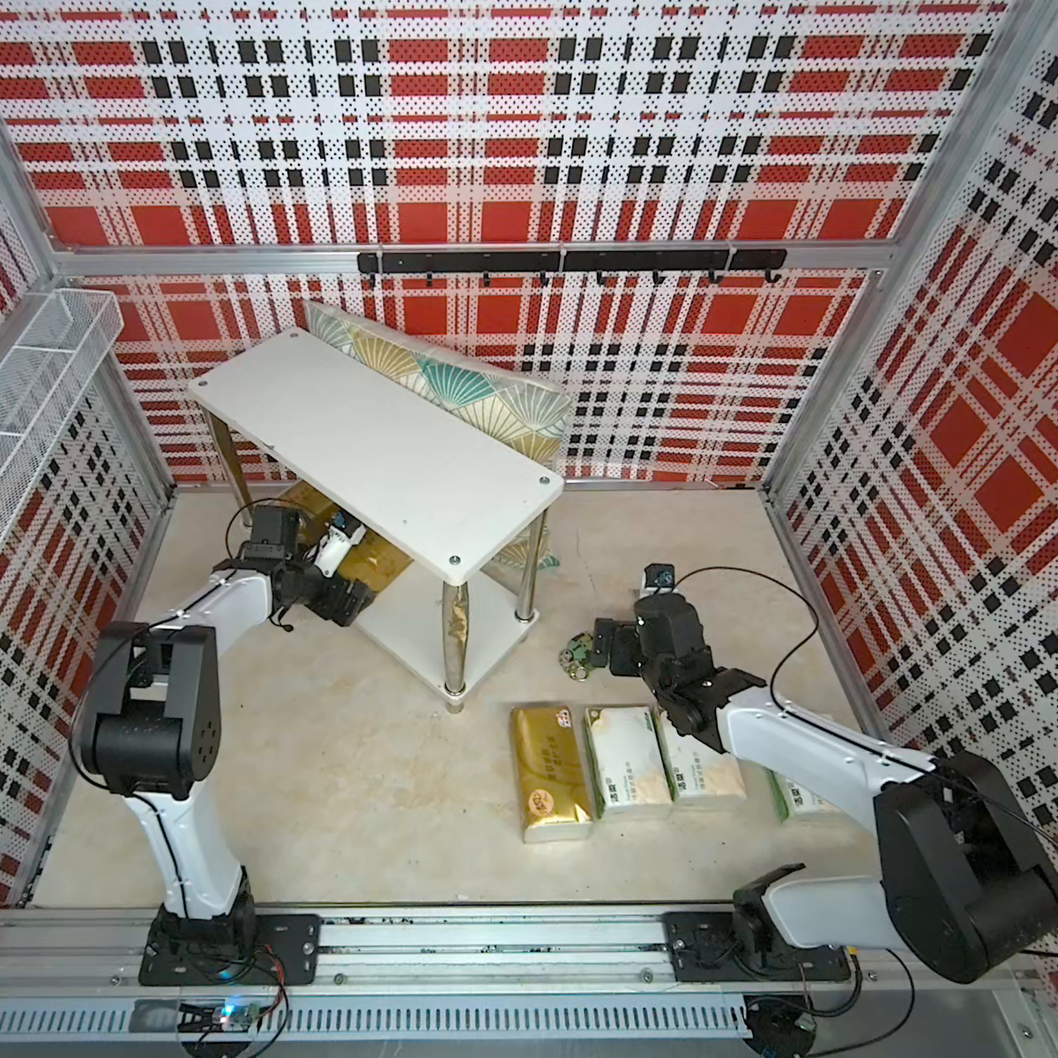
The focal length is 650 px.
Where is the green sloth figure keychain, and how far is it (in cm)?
(577, 658), 98.8 cm
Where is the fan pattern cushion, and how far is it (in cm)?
(533, 421), 81.2 cm
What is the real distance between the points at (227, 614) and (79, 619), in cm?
52.6
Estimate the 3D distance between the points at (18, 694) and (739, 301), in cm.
118.0
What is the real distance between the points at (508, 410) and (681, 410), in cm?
49.8
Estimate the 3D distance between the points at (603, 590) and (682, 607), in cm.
39.3
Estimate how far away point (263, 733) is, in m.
0.924
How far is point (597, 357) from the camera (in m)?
1.089
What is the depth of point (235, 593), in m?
0.661
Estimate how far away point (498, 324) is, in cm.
103.3
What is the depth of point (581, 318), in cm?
102.3
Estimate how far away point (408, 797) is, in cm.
87.0
